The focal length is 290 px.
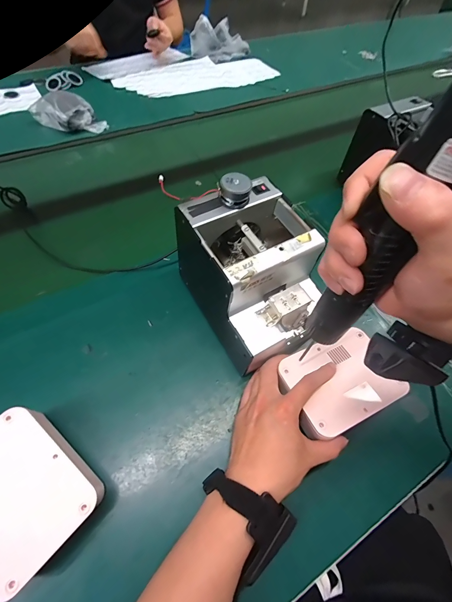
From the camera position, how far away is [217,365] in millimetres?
390

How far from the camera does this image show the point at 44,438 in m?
0.281

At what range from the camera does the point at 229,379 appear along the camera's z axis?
38.0cm

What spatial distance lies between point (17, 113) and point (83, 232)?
18.77 inches

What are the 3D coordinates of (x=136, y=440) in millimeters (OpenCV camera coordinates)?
(-103, 161, 334)

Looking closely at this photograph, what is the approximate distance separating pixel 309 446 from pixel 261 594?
152mm

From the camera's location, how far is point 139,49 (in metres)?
0.967

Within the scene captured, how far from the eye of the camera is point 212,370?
386 millimetres

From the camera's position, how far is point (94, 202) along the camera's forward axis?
604 millimetres

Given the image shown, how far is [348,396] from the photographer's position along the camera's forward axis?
0.325m

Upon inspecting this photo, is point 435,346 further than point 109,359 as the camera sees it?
No

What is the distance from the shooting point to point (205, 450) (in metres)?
0.338

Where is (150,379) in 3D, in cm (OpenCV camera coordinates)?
(-9.7, 10.2, 37.6)

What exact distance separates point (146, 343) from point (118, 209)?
0.859 feet

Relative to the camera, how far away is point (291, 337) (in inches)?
13.46

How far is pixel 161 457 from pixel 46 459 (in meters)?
0.114

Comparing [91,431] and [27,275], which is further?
[27,275]

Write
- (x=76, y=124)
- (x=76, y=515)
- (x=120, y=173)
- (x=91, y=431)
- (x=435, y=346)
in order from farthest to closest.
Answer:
(x=120, y=173)
(x=76, y=124)
(x=91, y=431)
(x=76, y=515)
(x=435, y=346)

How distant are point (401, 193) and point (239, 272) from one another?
6.67 inches

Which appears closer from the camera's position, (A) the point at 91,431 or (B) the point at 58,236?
(A) the point at 91,431

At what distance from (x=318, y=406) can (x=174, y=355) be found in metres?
0.192

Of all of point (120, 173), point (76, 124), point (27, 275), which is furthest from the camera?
point (120, 173)

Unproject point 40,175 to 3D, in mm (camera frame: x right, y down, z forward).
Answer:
(-418, -284, 655)
